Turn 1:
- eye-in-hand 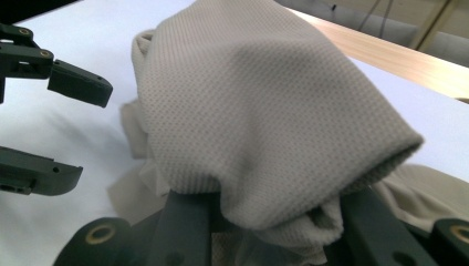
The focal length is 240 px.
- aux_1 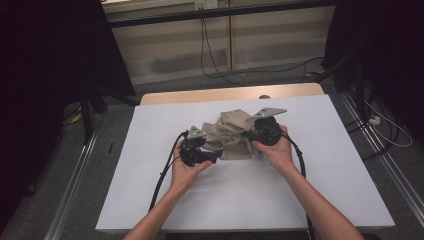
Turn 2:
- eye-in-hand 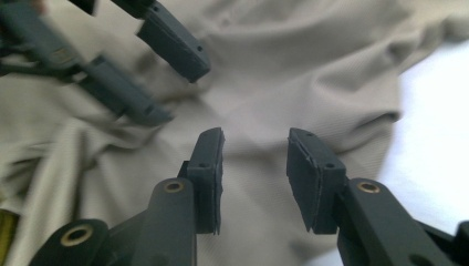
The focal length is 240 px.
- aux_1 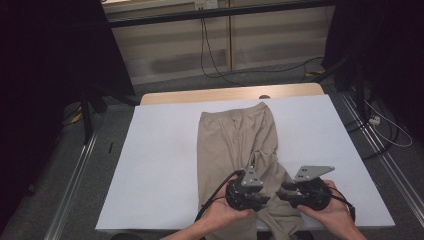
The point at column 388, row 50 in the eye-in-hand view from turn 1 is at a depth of 12.6 inches.
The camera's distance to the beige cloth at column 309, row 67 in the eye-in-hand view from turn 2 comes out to 5.5 inches.
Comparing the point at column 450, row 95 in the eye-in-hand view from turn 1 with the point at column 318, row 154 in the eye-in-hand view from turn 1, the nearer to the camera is the point at column 318, row 154 in the eye-in-hand view from turn 1.
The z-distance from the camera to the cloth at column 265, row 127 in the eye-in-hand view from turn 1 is 2.6 inches.
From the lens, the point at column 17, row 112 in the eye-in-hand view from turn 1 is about 9.2 inches away.
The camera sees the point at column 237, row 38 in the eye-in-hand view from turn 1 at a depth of 3.0 inches.
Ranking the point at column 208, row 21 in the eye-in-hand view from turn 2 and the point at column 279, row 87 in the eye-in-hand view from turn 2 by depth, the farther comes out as the point at column 208, row 21 in the eye-in-hand view from turn 2.
